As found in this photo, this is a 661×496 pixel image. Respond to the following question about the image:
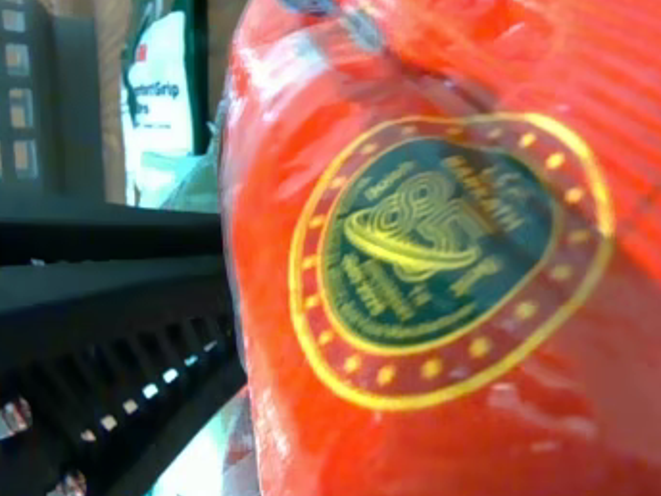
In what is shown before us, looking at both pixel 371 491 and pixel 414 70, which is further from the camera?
pixel 414 70

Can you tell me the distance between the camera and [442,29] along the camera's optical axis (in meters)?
0.094

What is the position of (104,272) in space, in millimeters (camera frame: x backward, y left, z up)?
(-115, 40, -4)

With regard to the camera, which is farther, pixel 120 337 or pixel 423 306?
pixel 120 337

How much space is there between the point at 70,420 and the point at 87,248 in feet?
0.110

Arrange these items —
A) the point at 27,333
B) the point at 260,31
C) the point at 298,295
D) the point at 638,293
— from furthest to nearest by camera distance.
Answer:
the point at 260,31, the point at 27,333, the point at 298,295, the point at 638,293

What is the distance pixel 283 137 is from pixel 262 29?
0.135 feet

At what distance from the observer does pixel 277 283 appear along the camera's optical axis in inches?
3.26

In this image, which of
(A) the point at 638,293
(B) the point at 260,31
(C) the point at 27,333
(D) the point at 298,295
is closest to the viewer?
(A) the point at 638,293

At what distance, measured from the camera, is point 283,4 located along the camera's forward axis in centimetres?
13.1

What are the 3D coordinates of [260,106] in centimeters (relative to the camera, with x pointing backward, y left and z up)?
(-11.1, 1.2, 2.4)

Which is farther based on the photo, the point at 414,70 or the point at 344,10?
the point at 344,10

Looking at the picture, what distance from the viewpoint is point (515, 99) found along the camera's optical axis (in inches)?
3.12

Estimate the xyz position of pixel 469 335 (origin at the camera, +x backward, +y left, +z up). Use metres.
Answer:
(-0.062, -0.014, -0.009)

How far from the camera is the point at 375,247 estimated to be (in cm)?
7.4

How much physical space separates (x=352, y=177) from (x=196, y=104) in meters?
0.159

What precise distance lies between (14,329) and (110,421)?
32 millimetres

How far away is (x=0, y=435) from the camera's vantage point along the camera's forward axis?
0.349 ft

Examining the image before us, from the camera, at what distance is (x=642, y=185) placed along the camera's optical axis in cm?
6.2

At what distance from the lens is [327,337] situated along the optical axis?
0.073 m

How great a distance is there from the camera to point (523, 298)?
0.200 ft

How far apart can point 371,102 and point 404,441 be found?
51mm
